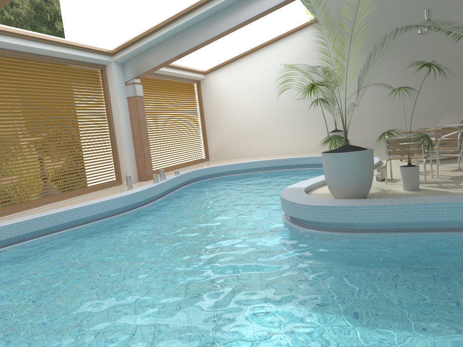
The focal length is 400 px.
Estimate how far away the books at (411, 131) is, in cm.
657.7
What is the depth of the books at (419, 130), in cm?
653.8
